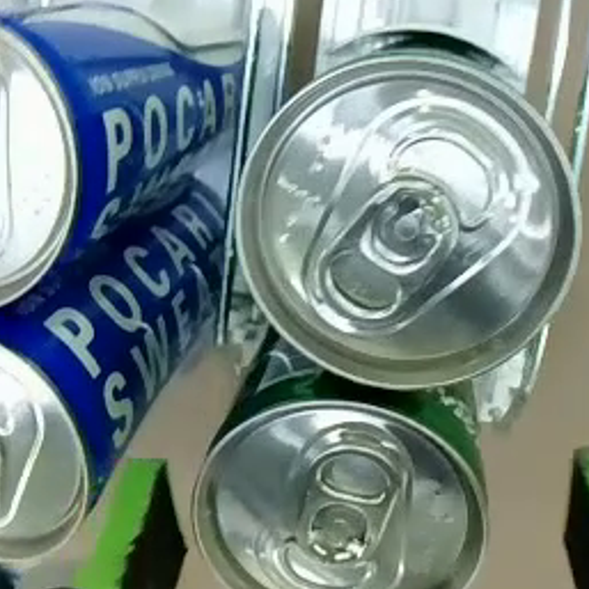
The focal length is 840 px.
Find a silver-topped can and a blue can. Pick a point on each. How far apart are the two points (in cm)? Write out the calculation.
Silver-topped can: at (340, 489), depth ≈ 13.5 cm
Blue can: at (1, 138), depth ≈ 12.4 cm
Offset across the image ≈ 7.9 cm
Depth offset = 13.5 - 12.4 = 1.1 cm
Distance = √(offset across the image² + depth offset²) = √(7.9² + 1.1²) = 8.0 cm
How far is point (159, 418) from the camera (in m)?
0.294
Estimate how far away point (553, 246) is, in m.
0.125
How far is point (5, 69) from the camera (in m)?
0.122
